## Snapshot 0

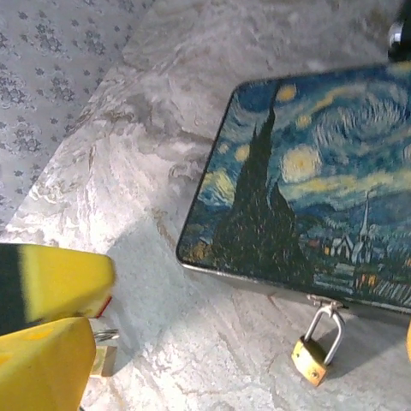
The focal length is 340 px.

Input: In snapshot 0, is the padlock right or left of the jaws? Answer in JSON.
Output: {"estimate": "right"}
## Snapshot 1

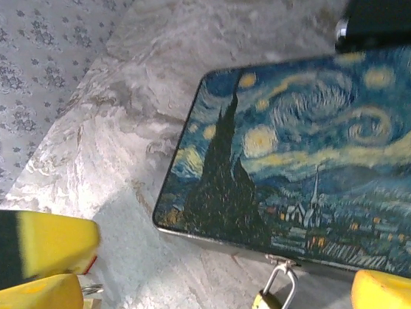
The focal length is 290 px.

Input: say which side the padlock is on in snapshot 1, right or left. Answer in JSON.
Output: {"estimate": "right"}
